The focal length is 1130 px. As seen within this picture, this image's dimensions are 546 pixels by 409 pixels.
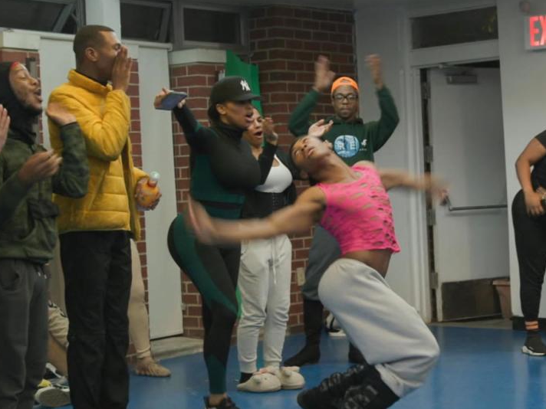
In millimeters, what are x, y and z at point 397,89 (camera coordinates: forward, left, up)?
(9510, -1054, 977)

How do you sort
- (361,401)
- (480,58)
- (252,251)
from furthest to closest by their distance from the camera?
(480,58) > (252,251) > (361,401)

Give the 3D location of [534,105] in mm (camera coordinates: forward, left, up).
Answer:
(8774, -2046, 778)

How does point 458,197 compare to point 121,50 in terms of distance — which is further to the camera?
point 458,197

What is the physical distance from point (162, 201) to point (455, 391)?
289 cm

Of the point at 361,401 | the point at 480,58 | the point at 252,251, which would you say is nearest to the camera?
the point at 361,401

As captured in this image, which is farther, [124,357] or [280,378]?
[280,378]

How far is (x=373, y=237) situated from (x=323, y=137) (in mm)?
2255

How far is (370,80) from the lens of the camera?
9564mm

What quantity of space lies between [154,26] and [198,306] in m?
2.16

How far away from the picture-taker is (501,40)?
29.3 feet

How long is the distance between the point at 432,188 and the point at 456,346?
2.81m

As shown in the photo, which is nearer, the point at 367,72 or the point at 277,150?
the point at 277,150

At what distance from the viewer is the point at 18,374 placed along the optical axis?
14.9 feet

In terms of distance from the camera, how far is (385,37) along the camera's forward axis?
9559 mm

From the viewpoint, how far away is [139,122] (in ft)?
26.4

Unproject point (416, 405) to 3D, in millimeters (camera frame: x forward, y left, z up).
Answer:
(6108, -782, -1095)

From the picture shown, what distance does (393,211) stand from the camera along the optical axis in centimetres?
957

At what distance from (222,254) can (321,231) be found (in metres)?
1.96

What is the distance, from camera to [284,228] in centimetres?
459

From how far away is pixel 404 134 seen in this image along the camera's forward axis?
9461mm

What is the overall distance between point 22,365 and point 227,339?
1.40 metres

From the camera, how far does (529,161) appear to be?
760cm
